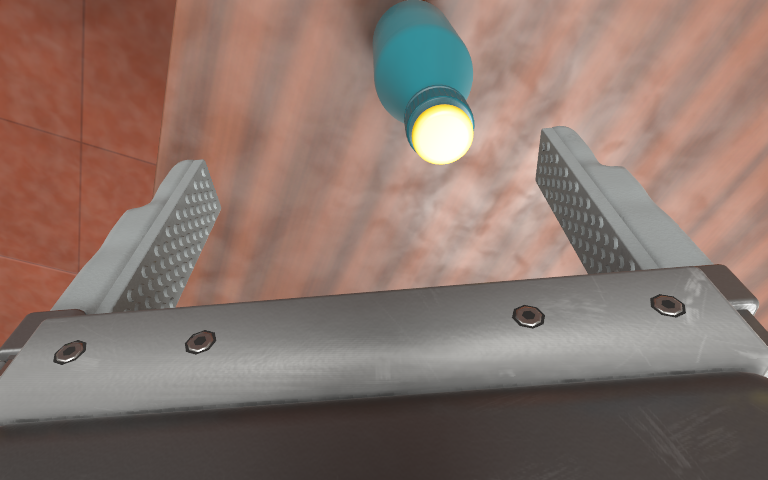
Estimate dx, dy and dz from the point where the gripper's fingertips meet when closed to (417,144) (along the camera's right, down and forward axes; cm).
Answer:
(1.8, -1.6, 3.7)

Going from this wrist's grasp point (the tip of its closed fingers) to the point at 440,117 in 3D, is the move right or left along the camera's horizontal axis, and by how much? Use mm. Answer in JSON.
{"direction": "right", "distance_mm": 26}

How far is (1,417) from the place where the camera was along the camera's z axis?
0.066m

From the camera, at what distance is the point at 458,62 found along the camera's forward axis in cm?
23.8

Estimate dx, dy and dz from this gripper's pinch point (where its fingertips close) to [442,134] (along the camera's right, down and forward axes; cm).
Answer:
(2.8, -2.0, 3.4)

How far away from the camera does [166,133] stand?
0.369 m

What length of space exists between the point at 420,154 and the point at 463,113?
0.024 metres

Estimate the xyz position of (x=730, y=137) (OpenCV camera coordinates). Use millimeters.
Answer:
(282, -83, 385)

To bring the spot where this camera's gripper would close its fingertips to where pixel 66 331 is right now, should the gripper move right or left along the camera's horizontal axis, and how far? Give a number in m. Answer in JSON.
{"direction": "left", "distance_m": 0.049}

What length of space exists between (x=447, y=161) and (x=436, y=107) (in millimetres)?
24

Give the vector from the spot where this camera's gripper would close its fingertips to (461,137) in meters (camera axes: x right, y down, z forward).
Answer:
(0.036, -0.019, 0.035)

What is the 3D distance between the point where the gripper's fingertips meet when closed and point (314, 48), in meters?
0.212

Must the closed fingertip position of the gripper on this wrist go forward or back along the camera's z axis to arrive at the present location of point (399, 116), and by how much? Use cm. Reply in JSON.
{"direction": "forward", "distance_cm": 8.4}

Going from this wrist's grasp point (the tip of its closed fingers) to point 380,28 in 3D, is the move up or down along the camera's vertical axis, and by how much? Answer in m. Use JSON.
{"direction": "up", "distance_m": 0.109}

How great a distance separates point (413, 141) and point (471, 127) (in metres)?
0.025

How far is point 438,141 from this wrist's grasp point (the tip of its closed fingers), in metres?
0.048

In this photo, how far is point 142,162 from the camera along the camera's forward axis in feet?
3.986

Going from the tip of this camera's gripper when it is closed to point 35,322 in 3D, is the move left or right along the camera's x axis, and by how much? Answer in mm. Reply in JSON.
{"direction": "left", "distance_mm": 66}

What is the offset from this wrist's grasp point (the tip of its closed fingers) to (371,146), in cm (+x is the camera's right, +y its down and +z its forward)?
(-0.7, -5.1, 21.8)

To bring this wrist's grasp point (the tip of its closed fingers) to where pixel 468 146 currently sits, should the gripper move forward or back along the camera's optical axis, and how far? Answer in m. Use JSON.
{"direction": "forward", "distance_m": 0.038}
